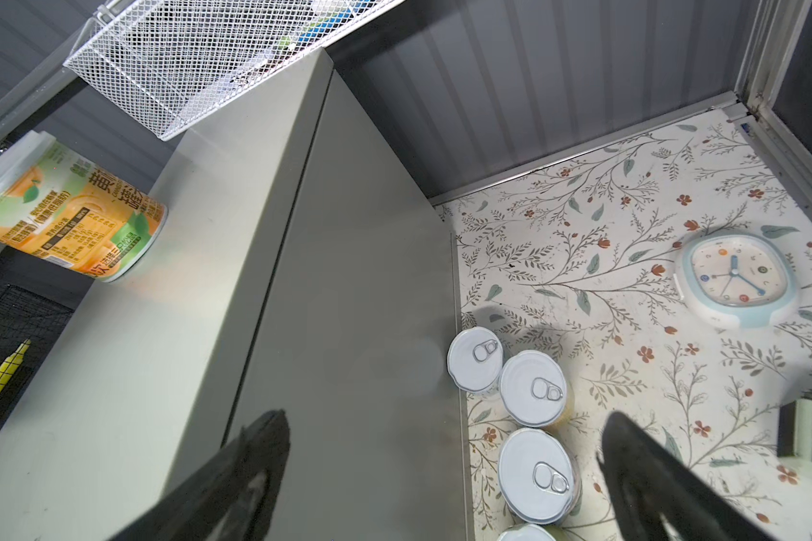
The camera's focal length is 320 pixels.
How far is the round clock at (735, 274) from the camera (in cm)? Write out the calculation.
True size ≈ 10.3 cm
Edges: (734, 233), (738, 328)
Apparent size = √((738 - 734)² + (328 - 233)²) = 95 px
Depth = focal length · true size / apparent size = 320 · 10.3 / 95 = 34.7 cm
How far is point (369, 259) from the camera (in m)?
0.314
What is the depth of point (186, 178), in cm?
31.1
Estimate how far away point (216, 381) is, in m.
0.160
